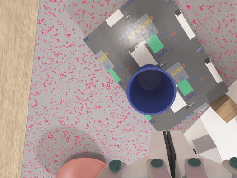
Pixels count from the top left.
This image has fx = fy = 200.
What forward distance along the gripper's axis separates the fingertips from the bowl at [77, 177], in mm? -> 282 mm
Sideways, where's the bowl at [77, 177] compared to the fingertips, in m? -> left by 0.161 m
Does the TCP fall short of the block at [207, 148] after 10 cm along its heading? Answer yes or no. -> yes
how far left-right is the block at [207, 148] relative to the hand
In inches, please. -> right by 4.1 in
